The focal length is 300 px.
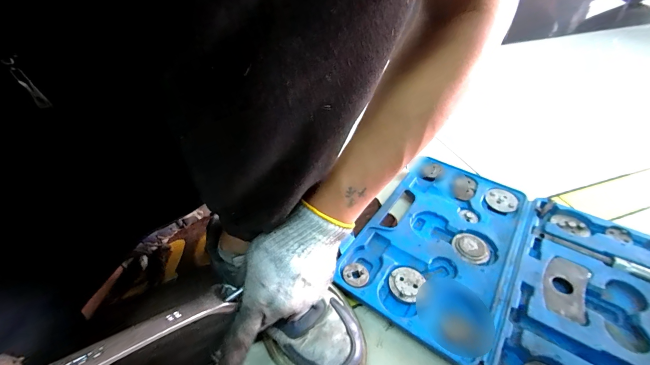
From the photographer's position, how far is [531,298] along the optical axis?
378mm

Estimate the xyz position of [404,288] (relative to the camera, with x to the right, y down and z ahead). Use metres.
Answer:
(0.106, 0.141, 0.396)

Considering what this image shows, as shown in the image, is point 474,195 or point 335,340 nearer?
point 335,340

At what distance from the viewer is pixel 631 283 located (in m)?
0.397

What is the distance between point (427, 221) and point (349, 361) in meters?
0.262

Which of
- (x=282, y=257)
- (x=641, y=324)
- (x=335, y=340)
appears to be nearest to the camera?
(x=282, y=257)

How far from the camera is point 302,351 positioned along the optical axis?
314mm

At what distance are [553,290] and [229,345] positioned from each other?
0.405 meters

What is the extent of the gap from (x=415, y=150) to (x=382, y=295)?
0.224 m

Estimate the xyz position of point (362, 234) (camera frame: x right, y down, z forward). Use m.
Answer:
(0.059, 0.081, 0.464)

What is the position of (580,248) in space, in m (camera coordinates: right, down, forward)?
(0.380, 0.099, 0.444)

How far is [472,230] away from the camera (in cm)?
47.1

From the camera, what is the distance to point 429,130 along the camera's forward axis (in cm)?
25.2

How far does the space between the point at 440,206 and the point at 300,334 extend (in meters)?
0.319

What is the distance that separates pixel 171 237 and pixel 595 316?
0.586 m

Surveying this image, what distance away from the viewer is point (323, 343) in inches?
12.65

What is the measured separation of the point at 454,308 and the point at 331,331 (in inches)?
6.58

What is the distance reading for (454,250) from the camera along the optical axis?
44.4 centimetres

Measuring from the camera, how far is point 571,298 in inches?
14.87

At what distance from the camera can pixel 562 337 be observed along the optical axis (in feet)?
1.137

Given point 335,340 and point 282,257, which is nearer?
point 282,257

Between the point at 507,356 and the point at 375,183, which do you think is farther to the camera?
the point at 507,356

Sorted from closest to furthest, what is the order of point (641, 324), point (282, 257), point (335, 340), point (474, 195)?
point (282, 257) < point (335, 340) < point (641, 324) < point (474, 195)
